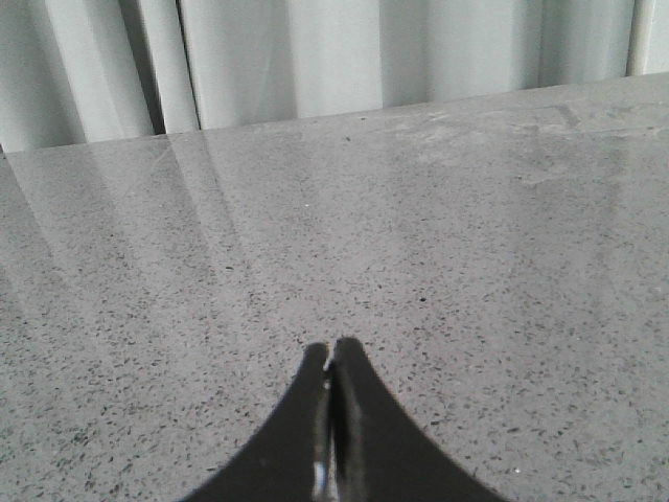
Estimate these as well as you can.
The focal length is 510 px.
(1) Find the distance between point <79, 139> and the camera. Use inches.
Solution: 26.8 inches from the camera.
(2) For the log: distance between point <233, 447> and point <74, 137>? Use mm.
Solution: Approximately 611 millimeters.
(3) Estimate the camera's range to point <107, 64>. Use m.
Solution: 0.607 meters, roughly.
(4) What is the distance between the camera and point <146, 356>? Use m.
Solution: 0.257 meters, roughly.
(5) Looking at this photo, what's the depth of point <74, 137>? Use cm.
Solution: Somewhere near 68.7 centimeters.
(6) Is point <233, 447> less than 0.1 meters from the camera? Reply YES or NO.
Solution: NO.
